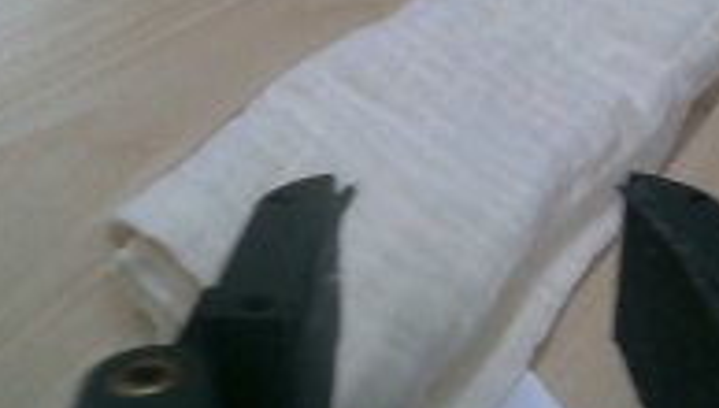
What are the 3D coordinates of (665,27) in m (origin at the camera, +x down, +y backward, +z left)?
(-0.046, -0.206, -0.080)

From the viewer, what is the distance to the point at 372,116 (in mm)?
176

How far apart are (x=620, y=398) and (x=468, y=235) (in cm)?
4.7

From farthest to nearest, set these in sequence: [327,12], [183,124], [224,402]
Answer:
[327,12] > [183,124] > [224,402]

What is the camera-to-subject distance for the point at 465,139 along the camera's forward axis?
17.4 centimetres

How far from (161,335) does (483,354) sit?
64mm

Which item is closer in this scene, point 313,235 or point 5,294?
point 313,235

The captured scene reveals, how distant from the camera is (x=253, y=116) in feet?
0.581

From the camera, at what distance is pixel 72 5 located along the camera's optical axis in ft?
0.713

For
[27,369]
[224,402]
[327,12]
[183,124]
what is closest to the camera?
[224,402]

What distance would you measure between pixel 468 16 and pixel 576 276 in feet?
0.233

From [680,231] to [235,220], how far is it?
0.324 feet

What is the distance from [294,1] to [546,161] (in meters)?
0.094

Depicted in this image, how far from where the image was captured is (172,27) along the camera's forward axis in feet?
0.710

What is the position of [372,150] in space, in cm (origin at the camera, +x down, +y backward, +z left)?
(-1.1, -17.1, -0.3)

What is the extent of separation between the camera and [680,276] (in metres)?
0.077

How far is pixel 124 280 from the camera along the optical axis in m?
0.168

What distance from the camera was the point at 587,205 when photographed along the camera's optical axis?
0.179 meters

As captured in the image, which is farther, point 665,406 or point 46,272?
point 46,272

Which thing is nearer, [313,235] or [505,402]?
[313,235]

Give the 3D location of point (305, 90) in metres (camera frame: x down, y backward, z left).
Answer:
(-0.025, -0.181, 0.012)

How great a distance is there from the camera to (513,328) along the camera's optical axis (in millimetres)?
166
